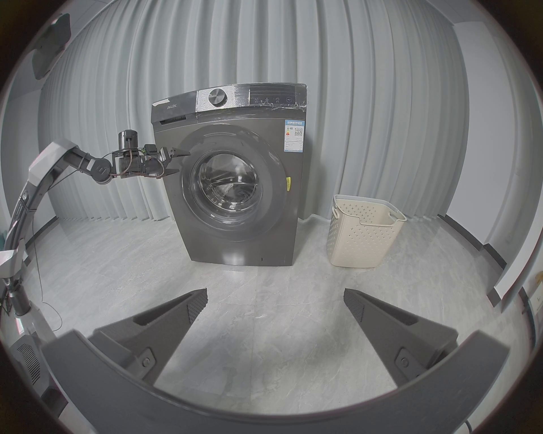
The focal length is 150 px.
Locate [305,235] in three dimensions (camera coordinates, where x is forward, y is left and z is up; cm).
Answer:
(106.0, -24.6, -13.8)

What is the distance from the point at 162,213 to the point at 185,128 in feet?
3.57

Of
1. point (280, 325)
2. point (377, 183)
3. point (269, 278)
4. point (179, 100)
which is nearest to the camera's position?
point (179, 100)

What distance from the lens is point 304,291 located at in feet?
2.18

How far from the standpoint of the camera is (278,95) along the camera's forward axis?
0.39 metres

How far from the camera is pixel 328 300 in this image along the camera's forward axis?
2.009 ft

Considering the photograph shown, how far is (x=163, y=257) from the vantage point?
81.8cm

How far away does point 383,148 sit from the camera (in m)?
0.93

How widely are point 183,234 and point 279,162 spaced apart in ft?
1.96

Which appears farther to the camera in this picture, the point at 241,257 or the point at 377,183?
the point at 377,183

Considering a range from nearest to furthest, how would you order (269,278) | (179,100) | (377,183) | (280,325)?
(179,100)
(280,325)
(269,278)
(377,183)

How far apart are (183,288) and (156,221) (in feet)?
3.00

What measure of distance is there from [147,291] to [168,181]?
603 mm

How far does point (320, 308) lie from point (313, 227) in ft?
2.19

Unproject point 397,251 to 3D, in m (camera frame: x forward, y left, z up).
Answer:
(0.866, -0.923, -0.256)

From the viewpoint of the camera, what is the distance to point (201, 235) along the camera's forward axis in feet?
2.25

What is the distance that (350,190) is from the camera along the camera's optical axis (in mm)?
1118

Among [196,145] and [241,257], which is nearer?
[196,145]

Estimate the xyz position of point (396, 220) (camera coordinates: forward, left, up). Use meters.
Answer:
(0.593, -0.616, -0.018)

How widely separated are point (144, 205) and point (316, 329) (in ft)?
5.46

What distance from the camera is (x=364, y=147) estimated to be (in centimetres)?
93.7

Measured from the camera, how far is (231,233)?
0.68 m
